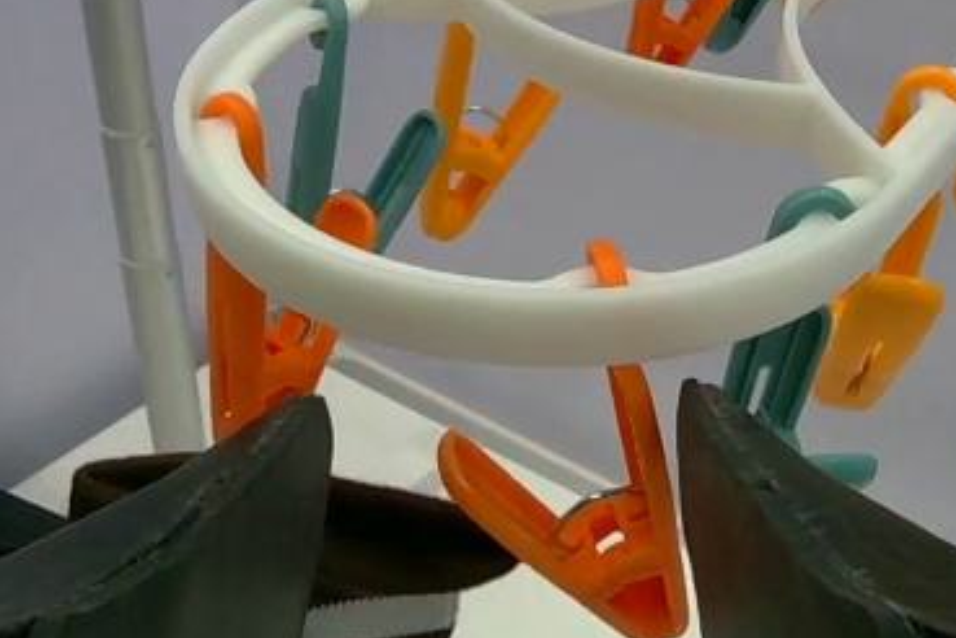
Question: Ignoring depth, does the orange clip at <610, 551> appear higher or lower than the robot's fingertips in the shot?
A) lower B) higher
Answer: A

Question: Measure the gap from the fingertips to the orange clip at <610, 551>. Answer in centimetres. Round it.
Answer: 3 cm.

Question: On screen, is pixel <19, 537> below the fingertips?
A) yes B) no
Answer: A

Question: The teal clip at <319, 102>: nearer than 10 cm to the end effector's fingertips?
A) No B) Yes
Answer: B

